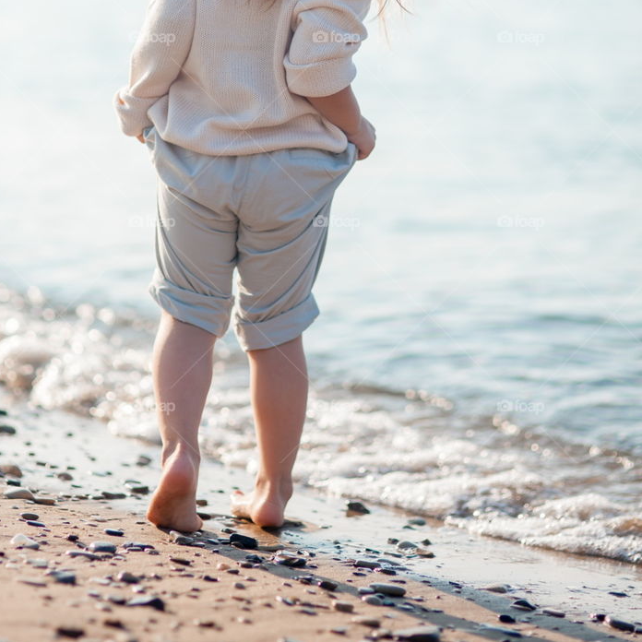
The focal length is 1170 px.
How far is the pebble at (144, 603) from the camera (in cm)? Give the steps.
Edge pixels: (126, 601), (165, 607)
Actual span ~ 8.2 cm
Span in pixels = sqrt((165 - 126)**2 + (607 - 601)**2) = 39 px
Distance from the camera = focal length * actual span / span in pixels = 1170 * 8.2 / 39 = 246.0 cm
